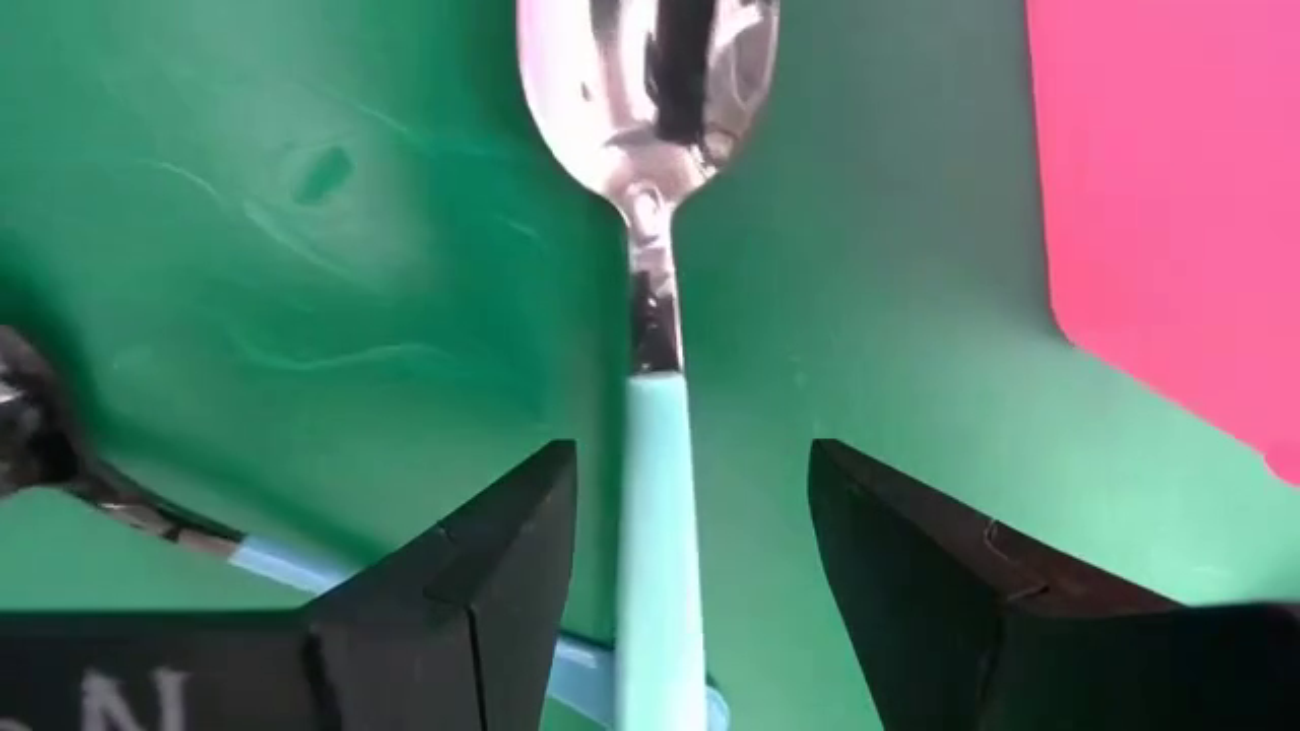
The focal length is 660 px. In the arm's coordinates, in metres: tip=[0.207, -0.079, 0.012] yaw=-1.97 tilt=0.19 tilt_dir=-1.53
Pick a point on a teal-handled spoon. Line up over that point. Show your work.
Teal-handled spoon: pixel (655, 305)
Where the gripper would land: (697, 451)
Error right in the picture ≈ -0.007 m
Error up in the picture ≈ 0.026 m
Picture right, in the arm's axes = (cos(yaw), sin(yaw)) = (cos(-1.97), sin(-1.97)) = (-0.389, -0.921)
Picture up, in the arm's axes = (-sin(yaw), cos(yaw)) = (0.921, -0.389)
Move = error right · picture right + error up · picture up = -0.007 · (-0.389, -0.921) + 0.026 · (0.921, -0.389) = (0.027, -0.004) m
Goal = tip + move = (0.207, -0.079) + (0.027, -0.004) = (0.234, -0.083) m
Length of the move = √(0.027² + (-0.004)²) = 0.027 m
Lined up already (within 0.02 m)? 0.027 ≥ 0.02, so no
